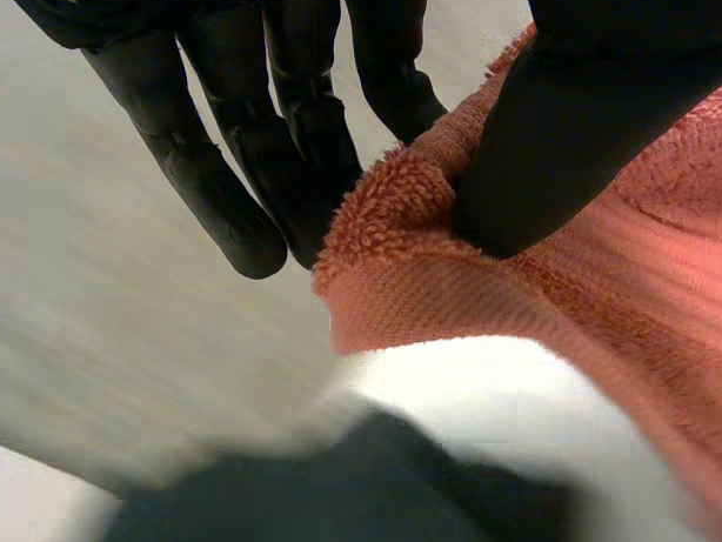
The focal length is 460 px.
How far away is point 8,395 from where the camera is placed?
0.478 meters

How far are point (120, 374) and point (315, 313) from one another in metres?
0.231

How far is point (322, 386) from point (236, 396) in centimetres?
10.9

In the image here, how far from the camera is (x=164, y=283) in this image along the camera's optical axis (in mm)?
518

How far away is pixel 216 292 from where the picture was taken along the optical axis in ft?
1.763

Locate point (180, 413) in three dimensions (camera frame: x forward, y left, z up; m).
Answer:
(0.542, 0.212, -0.168)

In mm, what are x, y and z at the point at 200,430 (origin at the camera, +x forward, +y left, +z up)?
(554, 193, -193)

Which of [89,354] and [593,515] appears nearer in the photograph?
[593,515]

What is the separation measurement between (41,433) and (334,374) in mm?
330

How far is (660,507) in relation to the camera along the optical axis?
23.5cm

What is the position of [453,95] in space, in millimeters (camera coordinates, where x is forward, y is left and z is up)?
(616, -123, 234)

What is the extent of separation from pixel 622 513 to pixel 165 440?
479 mm

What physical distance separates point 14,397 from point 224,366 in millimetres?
210

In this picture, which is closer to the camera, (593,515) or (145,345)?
(593,515)

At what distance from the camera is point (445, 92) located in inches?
24.02

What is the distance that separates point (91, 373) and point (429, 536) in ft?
1.358

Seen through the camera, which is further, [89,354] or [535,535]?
[89,354]

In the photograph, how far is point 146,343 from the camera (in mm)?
518

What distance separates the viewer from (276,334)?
22.48 inches

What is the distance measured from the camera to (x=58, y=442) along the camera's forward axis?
0.496 metres

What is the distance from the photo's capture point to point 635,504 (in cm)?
24.3
